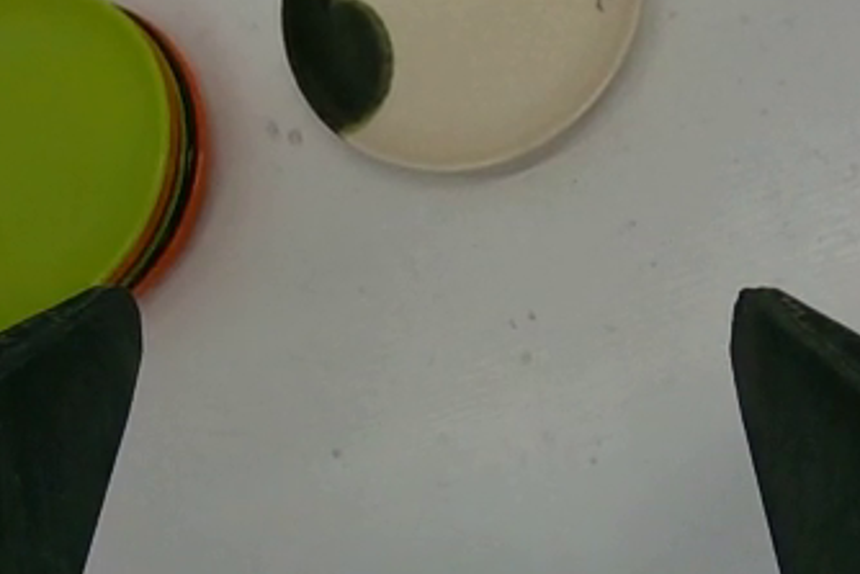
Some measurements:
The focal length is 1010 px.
Looking at the image, is the green plate at 14,132 situated on the gripper's left or right?
Left, I think.
how far do I still have to push forward to be even with the green plate at 14,132
(in mm) No need to be exact.
Roughly 215 mm.
What forward distance along the tool axis separates the fingertips from the unloaded beige plate at 459,11 in mm? No need to be exact.
Around 243 mm forward.
